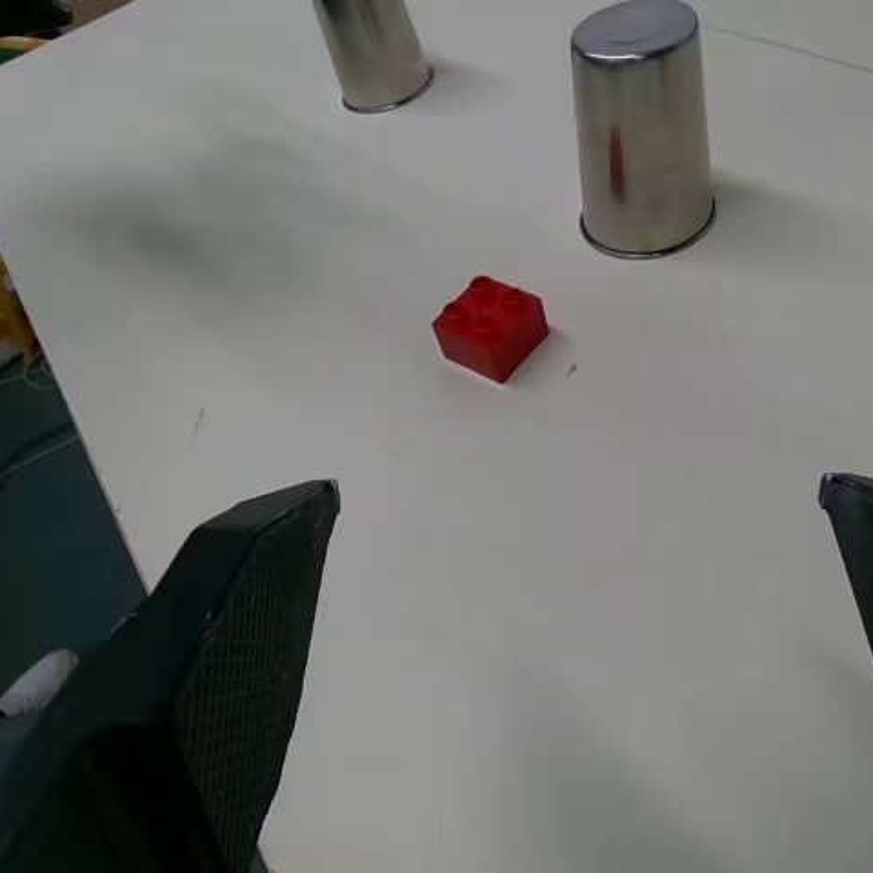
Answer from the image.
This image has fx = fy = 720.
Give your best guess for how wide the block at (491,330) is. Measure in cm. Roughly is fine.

4

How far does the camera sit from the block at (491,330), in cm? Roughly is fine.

26

